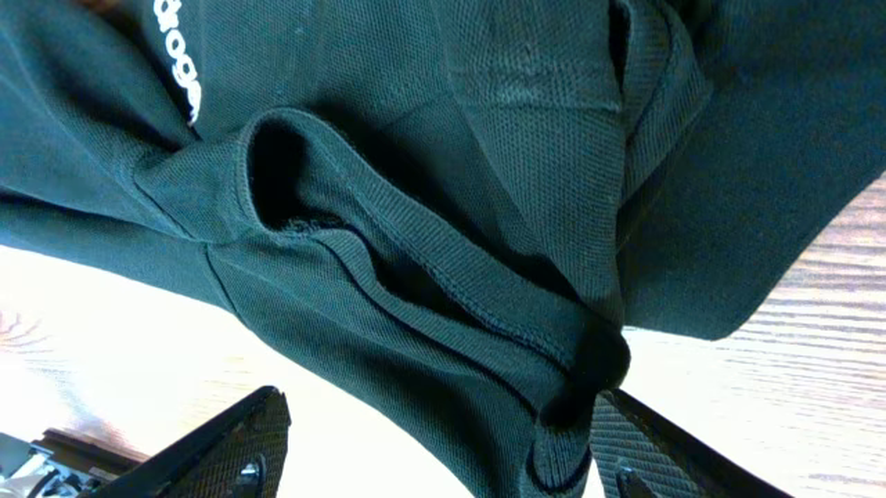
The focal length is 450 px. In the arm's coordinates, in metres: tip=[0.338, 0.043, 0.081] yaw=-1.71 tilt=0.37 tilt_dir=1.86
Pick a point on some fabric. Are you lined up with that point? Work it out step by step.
Fabric: pixel (450, 181)
Where the gripper would land: (481, 311)
Error right in the picture ≈ -0.017 m
Error up in the picture ≈ 0.025 m
Picture right, in the arm's axes = (cos(yaw), sin(yaw)) = (cos(-1.71), sin(-1.71)) = (-0.139, -0.990)
Picture up, in the arm's axes = (-sin(yaw), cos(yaw)) = (0.990, -0.139)
Move = error right × picture right + error up × picture up = -0.017 × (-0.139, -0.990) + 0.025 × (0.990, -0.139) = (0.027, 0.013) m
Goal = tip + move = (0.338, 0.043) + (0.027, 0.013) = (0.365, 0.056) m
Length of the move = √(0.027² + 0.013²) = 0.030 m
Lined up (within 0.02 m)? 0.030 ≥ 0.02, so no
